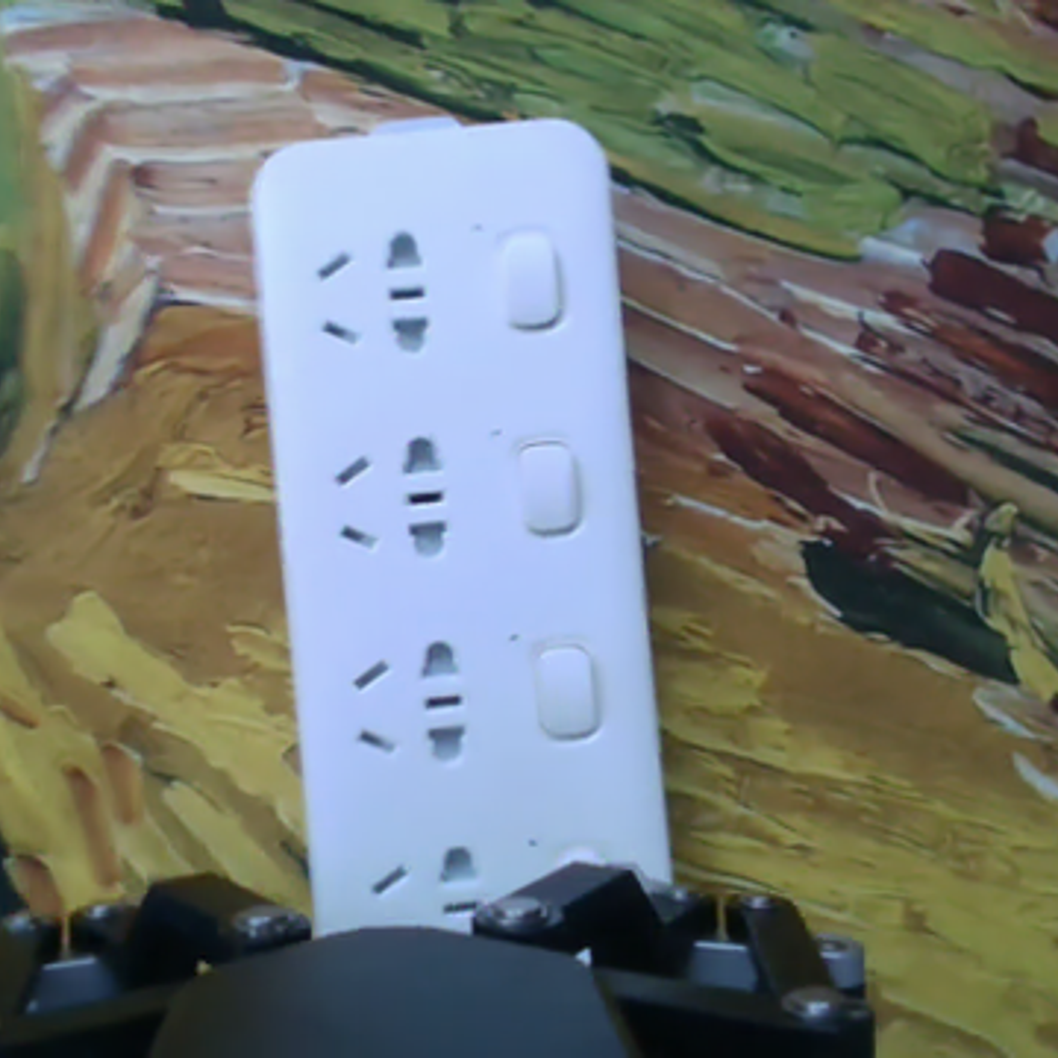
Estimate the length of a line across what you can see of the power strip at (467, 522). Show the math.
Physical span ≈ 7.1 cm
Edge pixels: (283, 539), (634, 507)
Span in the image = √((634 - 283)² + (539 - 507)²) = 352 px
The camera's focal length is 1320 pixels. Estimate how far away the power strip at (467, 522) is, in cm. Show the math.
Depth = focal length × physical span / span in the image = 1320 × 7.1 / 352 = 26.6 cm
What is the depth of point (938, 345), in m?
0.29
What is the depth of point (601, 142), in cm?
29.3
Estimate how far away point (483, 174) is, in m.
0.26
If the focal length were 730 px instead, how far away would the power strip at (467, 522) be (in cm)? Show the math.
Depth = focal length × physical span / span in the image = 730 × 7.1 / 352 = 14.7 cm
